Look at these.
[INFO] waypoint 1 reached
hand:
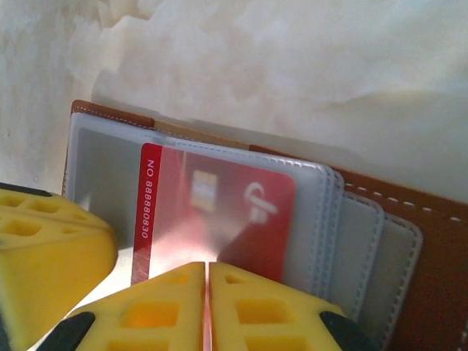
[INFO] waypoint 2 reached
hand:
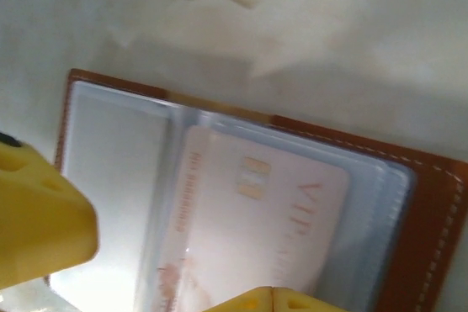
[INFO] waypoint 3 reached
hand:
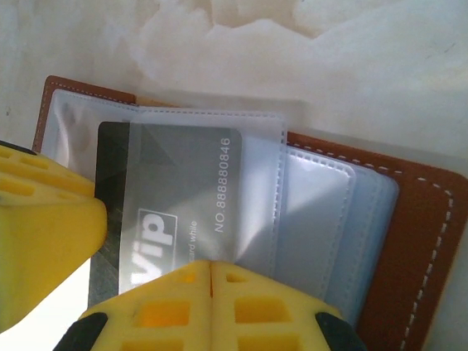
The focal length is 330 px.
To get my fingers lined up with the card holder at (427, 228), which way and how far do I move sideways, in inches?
right 2
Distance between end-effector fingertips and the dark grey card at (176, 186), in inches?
1
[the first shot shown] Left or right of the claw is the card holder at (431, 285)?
right
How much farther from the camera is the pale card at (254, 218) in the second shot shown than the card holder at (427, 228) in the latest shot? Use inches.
1
